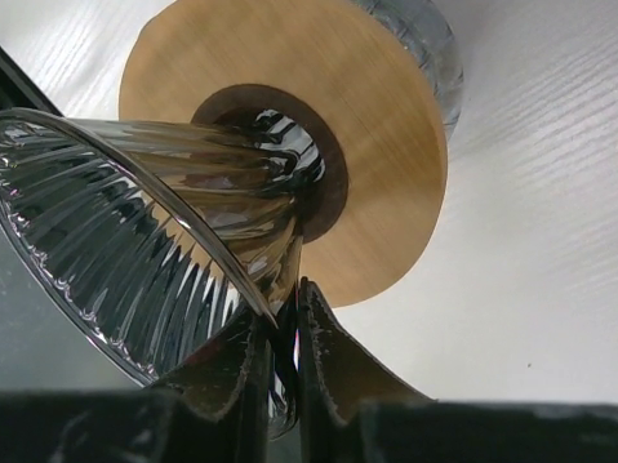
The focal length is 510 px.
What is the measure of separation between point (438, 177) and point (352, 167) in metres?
0.026

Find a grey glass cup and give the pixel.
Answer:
(404, 3)

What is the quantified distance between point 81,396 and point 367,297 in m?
0.157

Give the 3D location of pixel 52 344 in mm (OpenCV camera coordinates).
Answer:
(-263, 116, 514)

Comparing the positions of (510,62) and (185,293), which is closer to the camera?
(185,293)

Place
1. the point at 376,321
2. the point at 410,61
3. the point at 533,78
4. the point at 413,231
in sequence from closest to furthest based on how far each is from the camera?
the point at 410,61
the point at 413,231
the point at 533,78
the point at 376,321

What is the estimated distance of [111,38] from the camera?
11.57 inches

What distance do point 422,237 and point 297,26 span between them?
7.5 centimetres

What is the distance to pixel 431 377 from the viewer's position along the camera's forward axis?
0.348 metres

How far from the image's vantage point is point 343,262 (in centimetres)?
18.1

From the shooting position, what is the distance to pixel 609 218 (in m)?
0.245

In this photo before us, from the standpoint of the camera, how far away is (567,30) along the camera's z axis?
0.209 m

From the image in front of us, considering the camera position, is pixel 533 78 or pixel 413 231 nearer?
pixel 413 231

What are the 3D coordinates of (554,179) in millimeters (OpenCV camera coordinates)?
(119, -25, 245)

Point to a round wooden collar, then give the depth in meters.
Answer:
(379, 120), 0.148 meters

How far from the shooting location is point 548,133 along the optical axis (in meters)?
0.234

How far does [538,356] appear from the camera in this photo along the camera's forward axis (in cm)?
30.6

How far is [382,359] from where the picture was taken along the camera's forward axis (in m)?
0.356

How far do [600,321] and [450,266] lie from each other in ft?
0.276
